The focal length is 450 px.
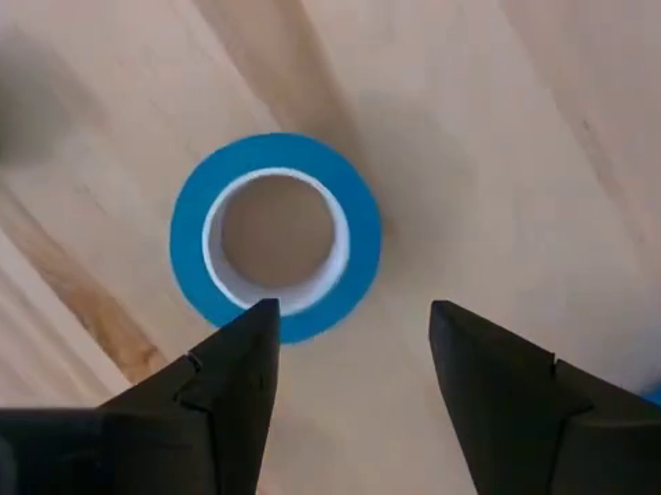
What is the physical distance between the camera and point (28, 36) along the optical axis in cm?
13.8

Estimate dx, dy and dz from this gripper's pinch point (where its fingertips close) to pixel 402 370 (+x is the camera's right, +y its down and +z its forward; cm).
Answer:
(2.0, 2.6, 5.9)

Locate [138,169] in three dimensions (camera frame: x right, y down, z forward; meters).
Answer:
(-0.064, -0.026, 0.147)

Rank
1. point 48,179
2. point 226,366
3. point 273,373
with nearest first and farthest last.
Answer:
point 226,366, point 273,373, point 48,179

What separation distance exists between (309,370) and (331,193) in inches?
2.80

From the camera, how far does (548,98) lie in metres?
0.159

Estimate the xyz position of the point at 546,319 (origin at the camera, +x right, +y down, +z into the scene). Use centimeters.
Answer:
(8.2, 2.8, 17.2)

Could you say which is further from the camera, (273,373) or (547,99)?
(547,99)

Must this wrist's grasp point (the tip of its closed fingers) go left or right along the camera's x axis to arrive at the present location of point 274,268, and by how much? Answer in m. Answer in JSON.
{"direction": "left", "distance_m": 0.026}

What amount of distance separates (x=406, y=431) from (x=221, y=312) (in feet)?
0.296

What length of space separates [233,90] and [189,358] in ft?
0.334

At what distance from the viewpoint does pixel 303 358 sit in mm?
163

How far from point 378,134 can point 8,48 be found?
0.122 metres

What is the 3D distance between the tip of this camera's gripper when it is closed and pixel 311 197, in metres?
0.060

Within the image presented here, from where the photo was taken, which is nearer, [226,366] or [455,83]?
[226,366]

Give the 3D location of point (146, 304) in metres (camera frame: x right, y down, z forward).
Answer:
(-0.065, 0.020, 0.154)

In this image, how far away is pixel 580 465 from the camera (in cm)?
5.6

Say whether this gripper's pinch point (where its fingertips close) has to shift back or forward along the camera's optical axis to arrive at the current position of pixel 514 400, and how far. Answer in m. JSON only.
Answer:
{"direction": "back", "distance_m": 0.039}

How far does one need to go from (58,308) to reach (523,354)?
0.485 feet

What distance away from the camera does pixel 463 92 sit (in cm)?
15.5

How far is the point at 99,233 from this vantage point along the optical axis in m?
0.149

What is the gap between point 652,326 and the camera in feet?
0.581

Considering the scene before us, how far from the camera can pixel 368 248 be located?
0.134 m

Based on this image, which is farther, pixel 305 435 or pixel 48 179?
pixel 305 435

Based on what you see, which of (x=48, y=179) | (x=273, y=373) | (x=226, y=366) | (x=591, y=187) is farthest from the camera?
(x=591, y=187)

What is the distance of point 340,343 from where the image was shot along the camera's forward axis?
0.538 feet

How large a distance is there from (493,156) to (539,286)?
0.172 ft
